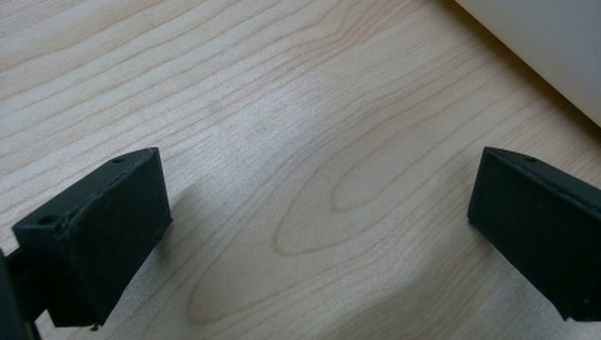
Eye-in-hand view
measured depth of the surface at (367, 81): 119 mm.
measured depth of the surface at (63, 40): 121 mm.
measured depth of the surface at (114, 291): 66 mm.
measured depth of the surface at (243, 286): 92 mm.
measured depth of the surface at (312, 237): 97 mm.
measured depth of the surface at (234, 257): 95 mm.
